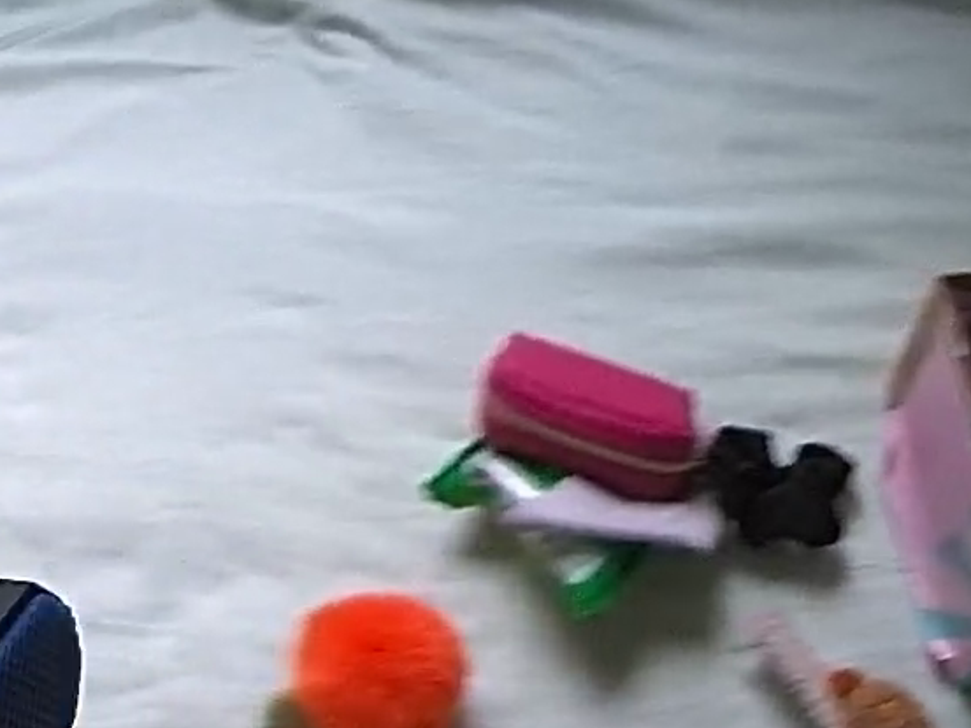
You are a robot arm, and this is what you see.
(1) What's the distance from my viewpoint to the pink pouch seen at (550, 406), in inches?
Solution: 18.7 inches
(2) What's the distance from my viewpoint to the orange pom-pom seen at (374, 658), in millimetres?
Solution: 403 millimetres
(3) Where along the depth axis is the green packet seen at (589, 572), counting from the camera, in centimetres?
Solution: 44.9 centimetres
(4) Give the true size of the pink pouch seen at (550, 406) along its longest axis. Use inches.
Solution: 4.0 inches
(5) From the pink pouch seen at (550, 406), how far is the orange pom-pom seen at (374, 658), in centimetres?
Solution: 13.6 centimetres
